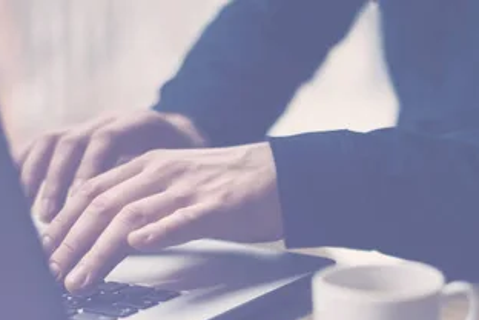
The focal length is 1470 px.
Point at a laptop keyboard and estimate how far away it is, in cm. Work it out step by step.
Position in the image: (111, 303)
Edges: (66, 314), (177, 291)
Size in the image = sqrt((177 - 66)^2 + (314 - 291)^2) = 113 px
True size: about 6.6 cm
Depth = focal length * true size / size in the image = 1470 * 6.6 / 113 = 85.9 cm
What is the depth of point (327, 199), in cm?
94.6
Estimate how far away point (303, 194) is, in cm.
94.3
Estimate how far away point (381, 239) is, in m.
0.972
